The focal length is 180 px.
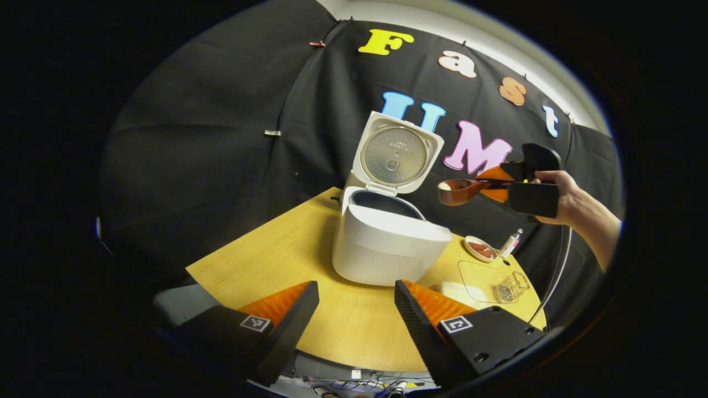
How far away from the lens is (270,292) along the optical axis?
26.3cm

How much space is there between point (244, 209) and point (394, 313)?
2.934 ft

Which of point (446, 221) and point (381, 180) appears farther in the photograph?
point (446, 221)

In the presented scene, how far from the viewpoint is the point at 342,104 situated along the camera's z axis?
0.793 metres

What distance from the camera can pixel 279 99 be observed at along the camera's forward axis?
700mm

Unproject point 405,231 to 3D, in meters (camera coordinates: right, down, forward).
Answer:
(0.085, 0.058, 0.288)

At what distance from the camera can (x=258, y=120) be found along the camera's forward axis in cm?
66.2

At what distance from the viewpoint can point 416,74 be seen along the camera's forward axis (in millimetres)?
656

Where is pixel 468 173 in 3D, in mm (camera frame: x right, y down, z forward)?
(601, -171, 785)

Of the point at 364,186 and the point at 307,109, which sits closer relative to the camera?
the point at 364,186

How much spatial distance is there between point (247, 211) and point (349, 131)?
2.444 ft

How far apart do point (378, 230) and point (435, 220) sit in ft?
2.459

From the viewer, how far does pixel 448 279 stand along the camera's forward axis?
0.440 metres

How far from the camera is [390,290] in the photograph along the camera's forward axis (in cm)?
36.1

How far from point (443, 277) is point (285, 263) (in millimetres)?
453

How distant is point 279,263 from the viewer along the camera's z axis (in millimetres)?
342

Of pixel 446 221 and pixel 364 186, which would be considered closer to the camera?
pixel 364 186
